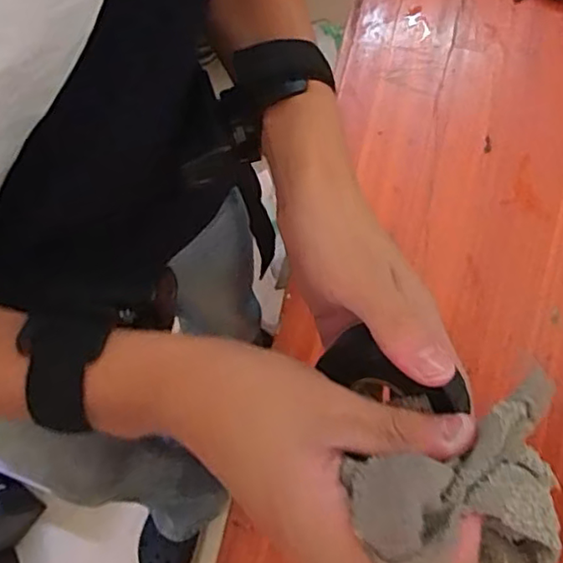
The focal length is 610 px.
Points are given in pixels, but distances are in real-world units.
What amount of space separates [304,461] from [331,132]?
161 mm

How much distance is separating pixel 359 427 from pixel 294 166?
0.433 feet

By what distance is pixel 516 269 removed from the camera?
54.3cm

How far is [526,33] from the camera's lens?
60.6cm

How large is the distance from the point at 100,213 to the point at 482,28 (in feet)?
1.456

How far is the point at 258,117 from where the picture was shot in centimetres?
33.4

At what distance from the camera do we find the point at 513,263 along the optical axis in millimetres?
544

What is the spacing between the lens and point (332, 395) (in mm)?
264

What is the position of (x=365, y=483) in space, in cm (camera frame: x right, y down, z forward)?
(3.1, 7.3, 22.8)

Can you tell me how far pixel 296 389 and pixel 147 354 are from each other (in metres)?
0.066

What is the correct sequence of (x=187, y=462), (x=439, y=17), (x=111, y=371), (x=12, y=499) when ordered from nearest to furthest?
1. (x=111, y=371)
2. (x=439, y=17)
3. (x=187, y=462)
4. (x=12, y=499)

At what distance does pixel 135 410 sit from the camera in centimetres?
27.0

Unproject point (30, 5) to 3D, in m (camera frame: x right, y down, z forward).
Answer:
(-0.098, -0.109, 0.239)

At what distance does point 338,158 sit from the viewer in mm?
302

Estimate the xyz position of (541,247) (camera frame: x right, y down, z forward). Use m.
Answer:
(0.242, -0.032, 0.545)

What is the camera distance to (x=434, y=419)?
0.255m

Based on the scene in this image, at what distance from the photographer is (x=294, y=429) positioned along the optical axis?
256mm

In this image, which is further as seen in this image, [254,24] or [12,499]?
[12,499]

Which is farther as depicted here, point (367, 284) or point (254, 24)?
point (254, 24)

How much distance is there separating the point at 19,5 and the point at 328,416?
20.3cm

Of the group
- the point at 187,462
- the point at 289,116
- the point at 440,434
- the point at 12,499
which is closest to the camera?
the point at 440,434

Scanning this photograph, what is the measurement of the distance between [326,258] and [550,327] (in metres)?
0.337

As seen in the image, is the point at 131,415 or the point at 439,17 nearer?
the point at 131,415
